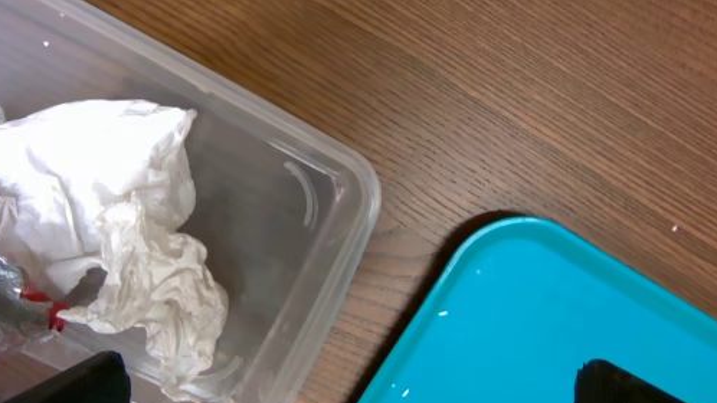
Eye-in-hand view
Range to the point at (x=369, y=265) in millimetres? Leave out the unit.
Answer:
287
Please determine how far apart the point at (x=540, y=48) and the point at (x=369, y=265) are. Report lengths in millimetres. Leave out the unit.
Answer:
167
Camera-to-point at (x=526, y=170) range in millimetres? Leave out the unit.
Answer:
289
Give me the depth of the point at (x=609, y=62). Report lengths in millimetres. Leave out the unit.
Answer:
287
